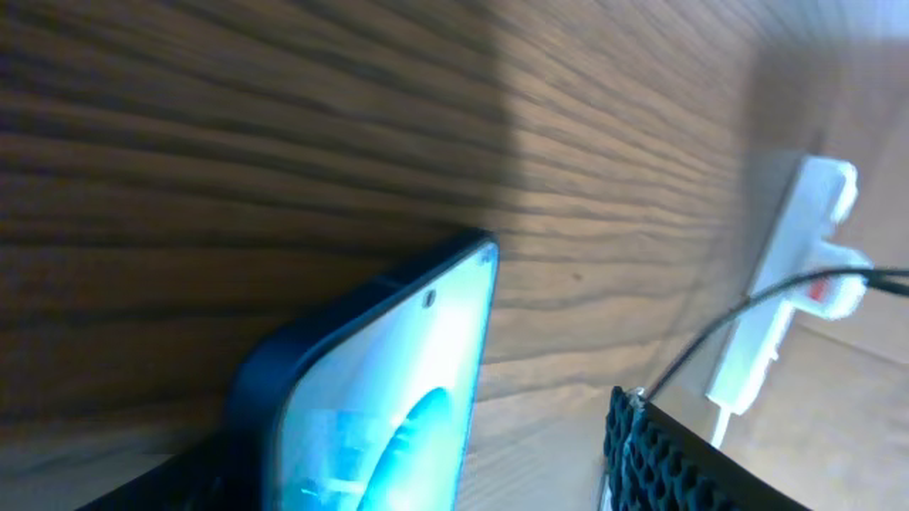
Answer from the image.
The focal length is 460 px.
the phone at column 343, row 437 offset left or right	left: 2.1 centimetres
